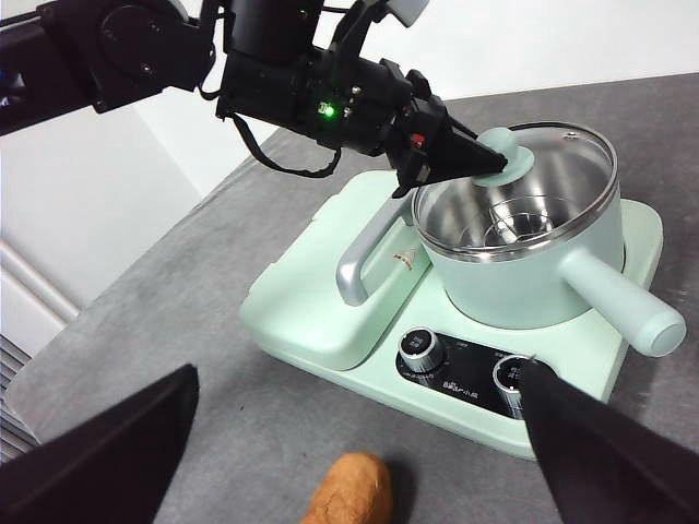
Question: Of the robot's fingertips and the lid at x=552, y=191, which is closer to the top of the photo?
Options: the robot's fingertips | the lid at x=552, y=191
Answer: the lid at x=552, y=191

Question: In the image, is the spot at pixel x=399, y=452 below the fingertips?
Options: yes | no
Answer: yes

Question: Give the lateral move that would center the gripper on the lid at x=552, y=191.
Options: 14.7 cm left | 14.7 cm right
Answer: 14.7 cm right

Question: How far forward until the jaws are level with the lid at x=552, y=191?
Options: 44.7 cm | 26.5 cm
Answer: 26.5 cm

